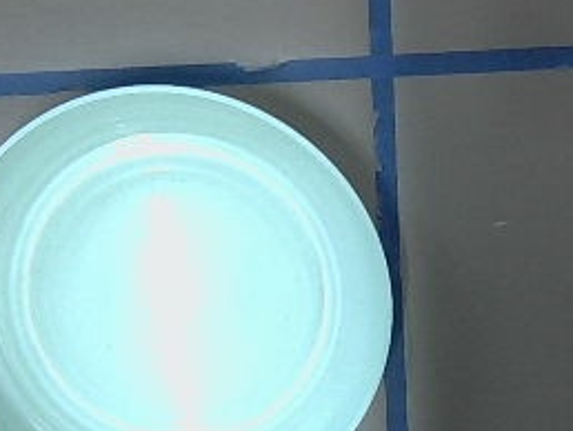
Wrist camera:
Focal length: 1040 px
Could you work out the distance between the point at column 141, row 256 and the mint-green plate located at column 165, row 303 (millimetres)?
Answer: 24 mm
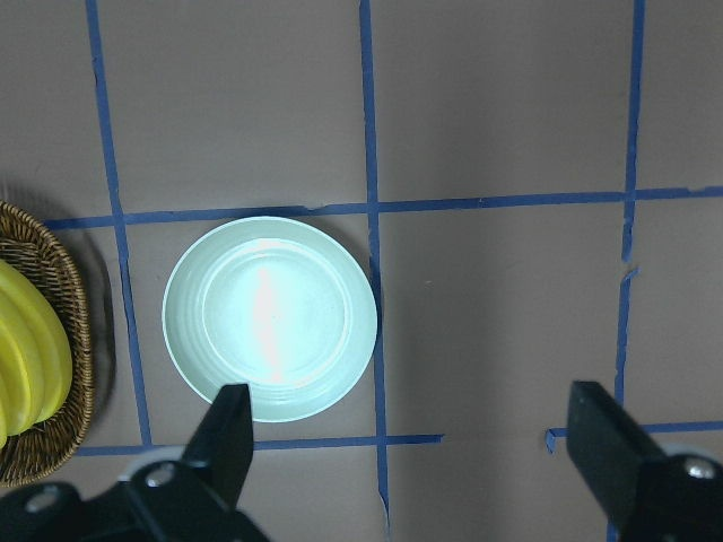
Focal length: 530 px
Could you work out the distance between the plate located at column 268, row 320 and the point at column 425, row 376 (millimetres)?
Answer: 164 mm
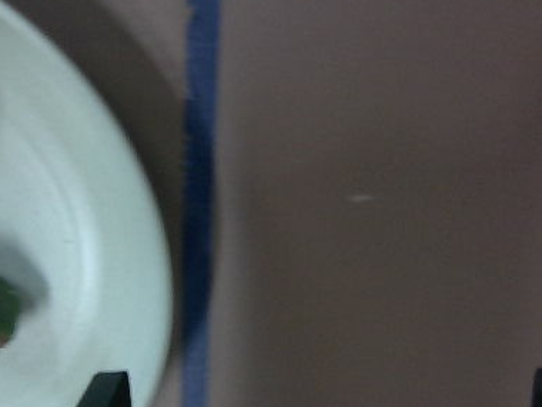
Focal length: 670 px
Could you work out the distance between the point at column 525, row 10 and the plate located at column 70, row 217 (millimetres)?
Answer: 142 mm
